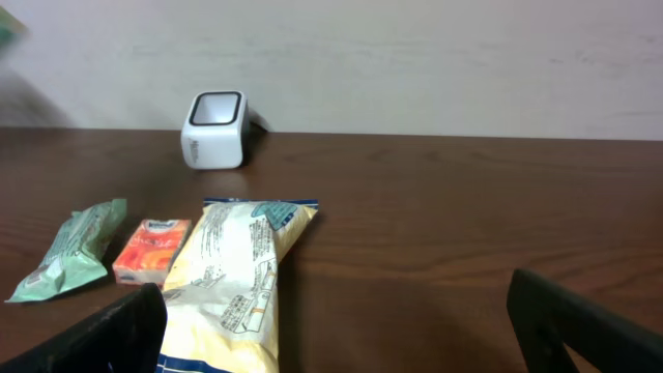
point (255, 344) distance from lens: 8.1 inches
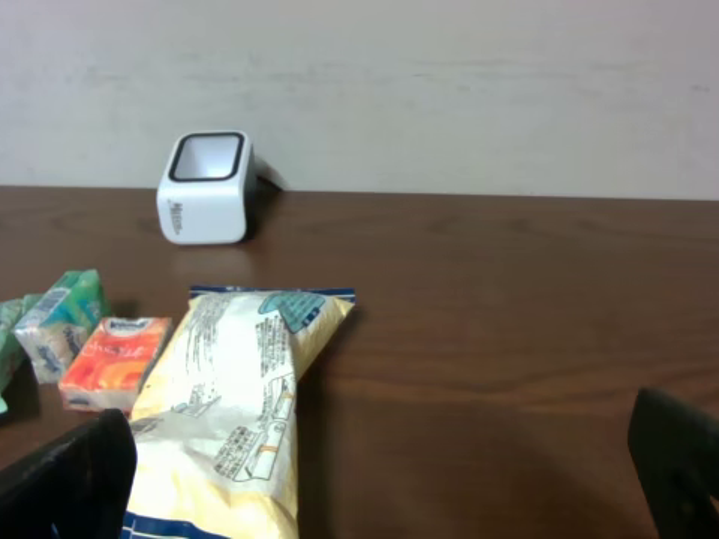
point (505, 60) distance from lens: 20.4 inches
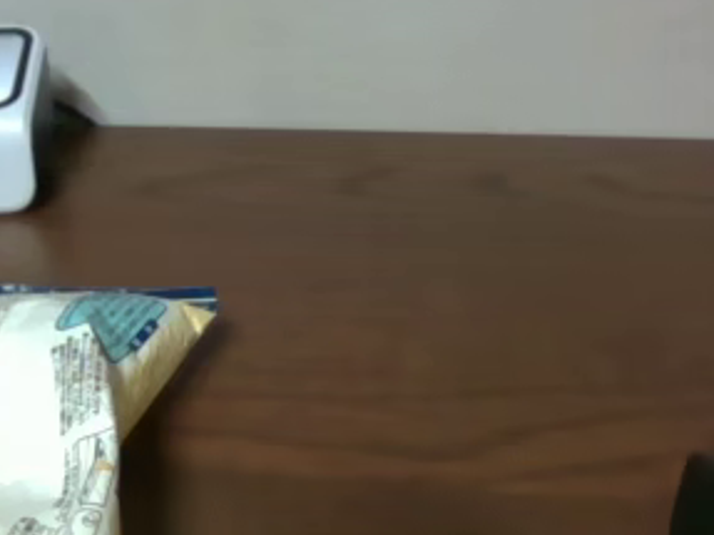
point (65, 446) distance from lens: 10.0 inches
